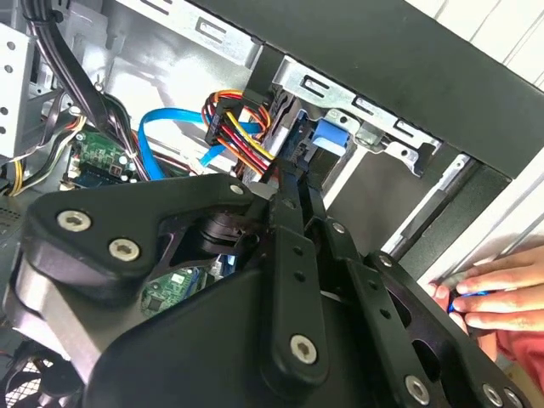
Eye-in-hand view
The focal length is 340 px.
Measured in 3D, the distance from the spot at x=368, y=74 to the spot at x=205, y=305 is 11.1 cm.
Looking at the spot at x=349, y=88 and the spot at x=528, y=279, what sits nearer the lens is the spot at x=349, y=88.
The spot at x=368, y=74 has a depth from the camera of 13.5 cm.
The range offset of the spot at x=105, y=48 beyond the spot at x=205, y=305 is 16.3 cm.
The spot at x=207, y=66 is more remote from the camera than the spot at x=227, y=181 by 18.5 cm.
